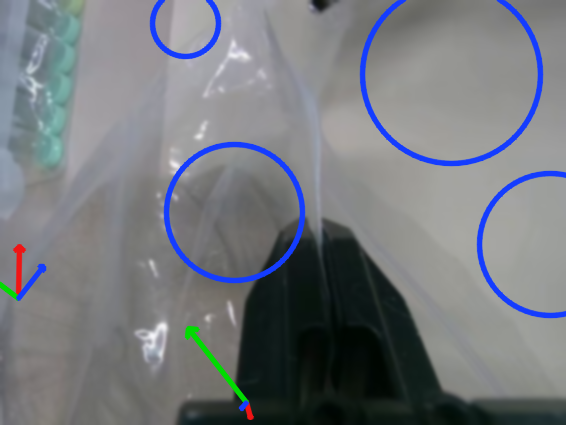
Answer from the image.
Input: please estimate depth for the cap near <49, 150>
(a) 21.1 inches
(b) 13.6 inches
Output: b
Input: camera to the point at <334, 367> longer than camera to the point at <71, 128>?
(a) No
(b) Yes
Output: a
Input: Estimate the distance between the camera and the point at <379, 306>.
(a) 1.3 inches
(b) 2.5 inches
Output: b
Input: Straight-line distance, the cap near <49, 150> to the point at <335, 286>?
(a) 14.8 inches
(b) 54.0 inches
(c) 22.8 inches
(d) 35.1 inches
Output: a
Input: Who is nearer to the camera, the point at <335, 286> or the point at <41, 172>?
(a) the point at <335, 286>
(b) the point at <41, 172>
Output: a
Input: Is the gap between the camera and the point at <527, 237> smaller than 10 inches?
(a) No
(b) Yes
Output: b
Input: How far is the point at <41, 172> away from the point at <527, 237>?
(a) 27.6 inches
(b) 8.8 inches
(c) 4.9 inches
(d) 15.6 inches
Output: d
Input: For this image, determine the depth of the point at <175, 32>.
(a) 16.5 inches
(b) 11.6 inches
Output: b
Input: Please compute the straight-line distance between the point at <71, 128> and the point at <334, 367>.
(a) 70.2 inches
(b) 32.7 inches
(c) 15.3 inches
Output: c
